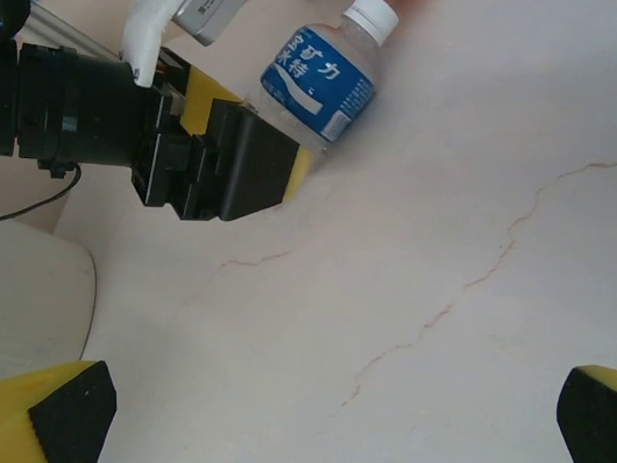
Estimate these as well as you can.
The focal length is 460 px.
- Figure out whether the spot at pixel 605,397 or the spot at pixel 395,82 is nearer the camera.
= spot at pixel 605,397
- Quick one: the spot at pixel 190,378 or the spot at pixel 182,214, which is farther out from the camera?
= spot at pixel 190,378
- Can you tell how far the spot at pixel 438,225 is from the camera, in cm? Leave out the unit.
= 24.2
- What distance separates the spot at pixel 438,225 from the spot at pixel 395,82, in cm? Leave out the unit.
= 11.4
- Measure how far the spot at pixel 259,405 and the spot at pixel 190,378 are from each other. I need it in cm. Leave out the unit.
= 7.6
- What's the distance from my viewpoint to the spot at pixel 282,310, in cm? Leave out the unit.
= 29.7
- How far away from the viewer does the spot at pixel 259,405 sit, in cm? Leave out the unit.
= 28.2
